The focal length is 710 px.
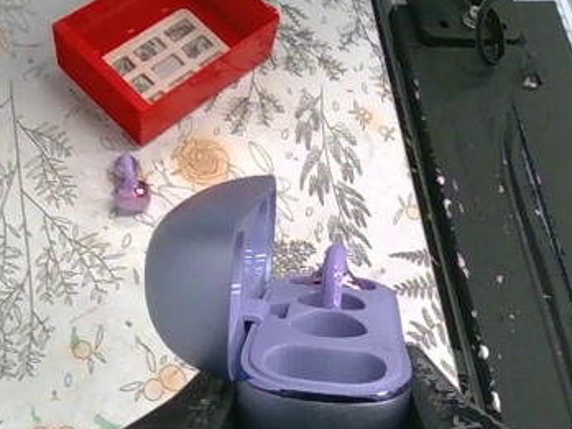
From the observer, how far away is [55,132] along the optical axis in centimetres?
36.7

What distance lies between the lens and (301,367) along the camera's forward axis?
10.8 cm

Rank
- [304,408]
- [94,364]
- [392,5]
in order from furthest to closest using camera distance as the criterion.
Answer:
[392,5]
[94,364]
[304,408]

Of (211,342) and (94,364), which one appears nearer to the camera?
(211,342)

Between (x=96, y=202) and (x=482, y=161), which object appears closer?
(x=96, y=202)

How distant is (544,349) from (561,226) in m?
0.08

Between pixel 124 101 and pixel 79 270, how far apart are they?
8.4 centimetres

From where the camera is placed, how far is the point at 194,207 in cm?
11.5

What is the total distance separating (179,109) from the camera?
0.38m

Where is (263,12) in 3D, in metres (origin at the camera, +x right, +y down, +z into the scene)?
(-0.011, -0.107, 0.389)

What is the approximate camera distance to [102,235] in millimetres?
347

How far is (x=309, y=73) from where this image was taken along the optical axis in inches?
16.30

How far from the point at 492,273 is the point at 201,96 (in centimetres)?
18.2

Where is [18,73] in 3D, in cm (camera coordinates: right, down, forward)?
(-13.6, -7.2, 37.9)

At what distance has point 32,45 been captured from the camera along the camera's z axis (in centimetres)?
38.8

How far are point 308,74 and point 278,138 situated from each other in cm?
4.9

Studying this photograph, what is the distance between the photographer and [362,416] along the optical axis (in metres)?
0.10

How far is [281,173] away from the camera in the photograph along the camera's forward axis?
1.249 ft

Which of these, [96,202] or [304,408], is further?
[96,202]

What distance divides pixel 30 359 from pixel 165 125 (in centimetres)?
13.5

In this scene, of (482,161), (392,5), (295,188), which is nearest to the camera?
(295,188)

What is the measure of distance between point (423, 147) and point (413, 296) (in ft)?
0.32

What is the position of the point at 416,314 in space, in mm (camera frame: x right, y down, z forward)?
(68, 52, 358)
